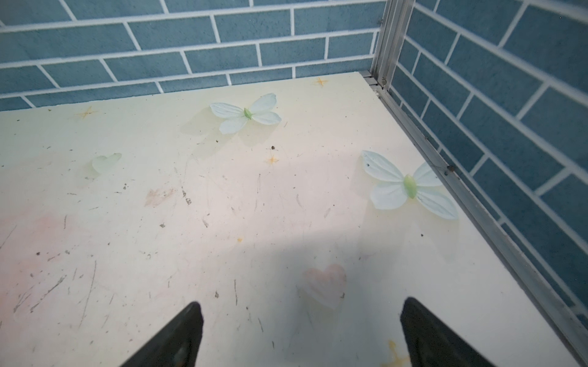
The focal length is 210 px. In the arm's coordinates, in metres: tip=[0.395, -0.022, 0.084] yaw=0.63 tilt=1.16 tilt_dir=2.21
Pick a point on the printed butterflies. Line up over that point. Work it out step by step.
Printed butterflies: at (245, 114)
Going straight down, the gripper lands at: (299, 334)
Offset right in the picture ≈ -0.079 m
Offset up in the picture ≈ 0.264 m
Picture right, in the arm's axes = (cos(yaw), sin(yaw)) = (cos(0.63), sin(0.63)) = (0.808, 0.589)
Picture up, in the arm's axes = (-sin(yaw), cos(yaw)) = (-0.589, 0.808)
Move = offset right × picture right + offset up × picture up = -0.079 × (0.808, 0.589) + 0.264 × (-0.589, 0.808) = (-0.219, 0.167) m
New position = tip + move = (0.395, -0.022) + (-0.219, 0.167) = (0.176, 0.145) m
Length of the move = √((-0.219)² + 0.167²) = 0.275 m
Lined up to begin with (within 0.02 m)? 0.275 ≥ 0.02, so no
